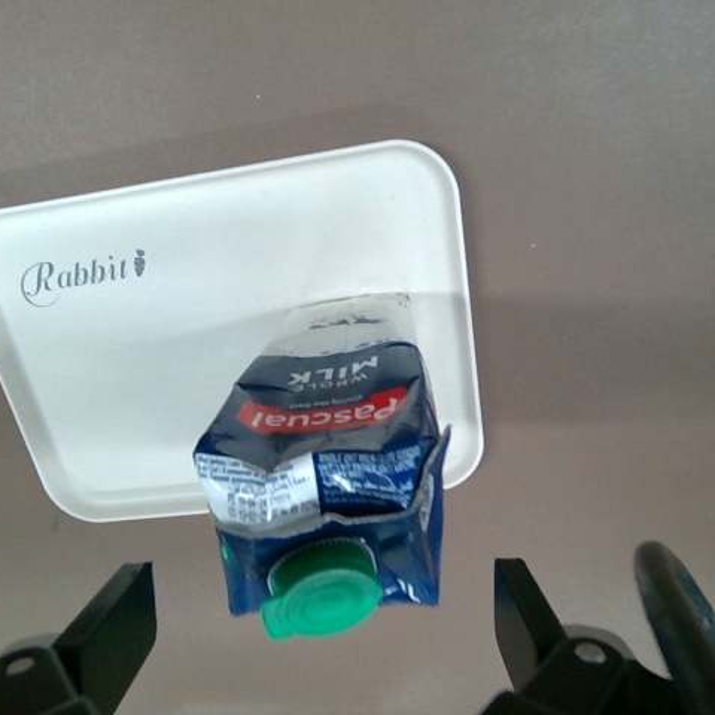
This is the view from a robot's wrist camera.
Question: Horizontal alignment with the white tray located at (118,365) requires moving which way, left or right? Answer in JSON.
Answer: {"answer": "left"}

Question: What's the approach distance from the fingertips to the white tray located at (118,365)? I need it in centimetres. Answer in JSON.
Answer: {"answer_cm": 19.8}

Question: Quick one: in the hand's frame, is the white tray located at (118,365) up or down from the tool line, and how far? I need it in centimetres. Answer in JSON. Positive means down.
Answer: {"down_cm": -3.4}

